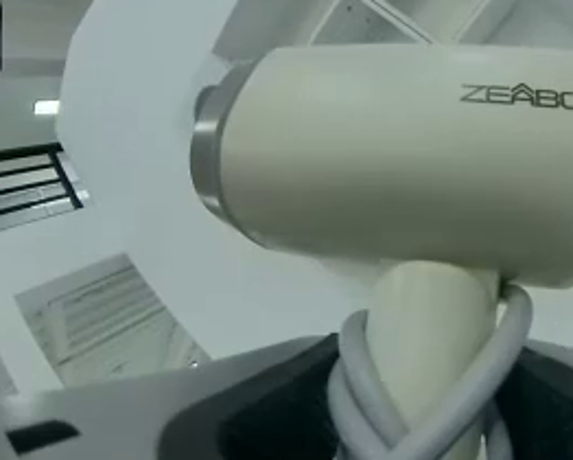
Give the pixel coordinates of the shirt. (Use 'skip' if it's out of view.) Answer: skip
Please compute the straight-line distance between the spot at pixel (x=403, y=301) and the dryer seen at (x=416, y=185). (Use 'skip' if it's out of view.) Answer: 3 cm
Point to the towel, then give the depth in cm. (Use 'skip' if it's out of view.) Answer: skip
